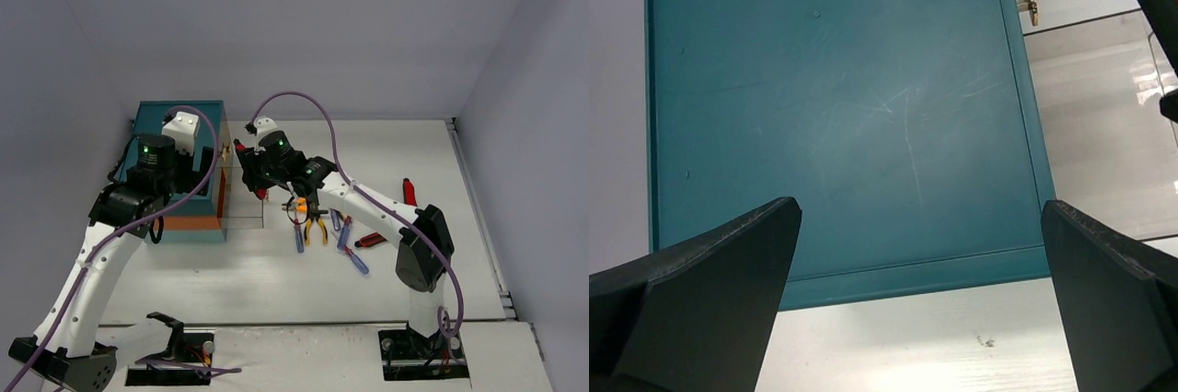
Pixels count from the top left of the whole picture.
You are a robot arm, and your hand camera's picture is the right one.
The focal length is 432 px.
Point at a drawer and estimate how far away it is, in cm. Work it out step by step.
Pixel: (1117, 141)
Opposite edges: (1107, 19), (1158, 238)
Span in the image = √((1158 - 1107)² + (238 - 19)²) = 225 px
Actual span ≈ 22.6 cm
Distance from the camera = focal length × actual span / span in the image = 432 × 22.6 / 225 = 43.4 cm
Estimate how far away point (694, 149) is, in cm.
25.5
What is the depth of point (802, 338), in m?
0.462
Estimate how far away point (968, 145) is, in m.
0.221
